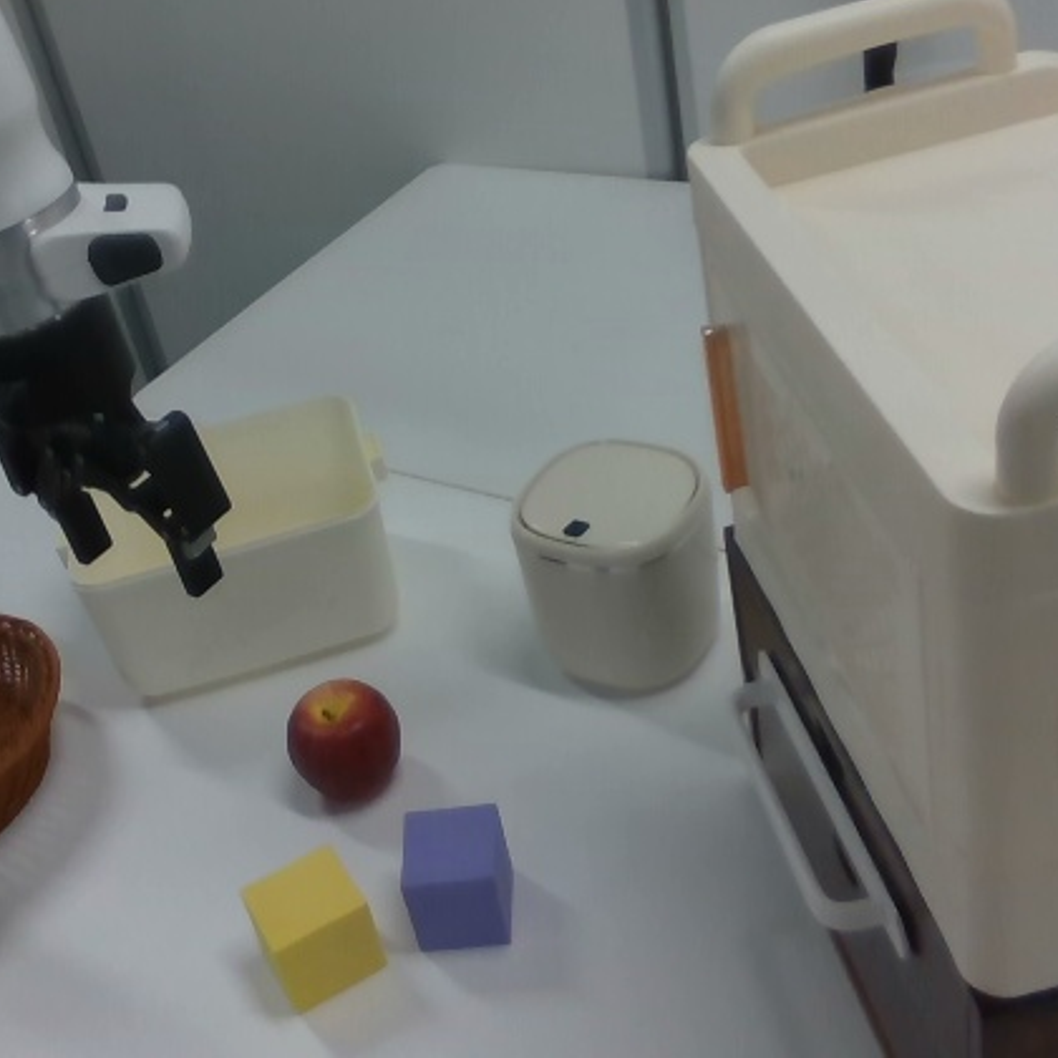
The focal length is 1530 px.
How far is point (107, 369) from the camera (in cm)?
74.1
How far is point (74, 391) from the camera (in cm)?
73.3
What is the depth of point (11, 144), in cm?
68.0
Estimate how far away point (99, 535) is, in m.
0.854
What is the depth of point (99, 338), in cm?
73.7
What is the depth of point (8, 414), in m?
0.742
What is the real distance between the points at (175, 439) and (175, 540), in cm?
5.7
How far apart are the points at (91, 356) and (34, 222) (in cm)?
7.4
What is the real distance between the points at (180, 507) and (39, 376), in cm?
9.2
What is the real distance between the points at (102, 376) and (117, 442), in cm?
3.4
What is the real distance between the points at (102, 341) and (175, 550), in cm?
11.4
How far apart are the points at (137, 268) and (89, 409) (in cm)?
7.6
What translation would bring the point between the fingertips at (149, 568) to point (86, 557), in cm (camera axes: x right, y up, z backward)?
-3.8, 0.4, -2.2
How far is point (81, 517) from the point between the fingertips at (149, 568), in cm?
5.0
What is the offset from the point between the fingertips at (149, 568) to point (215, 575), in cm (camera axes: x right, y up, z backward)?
4.0, -0.1, 4.0
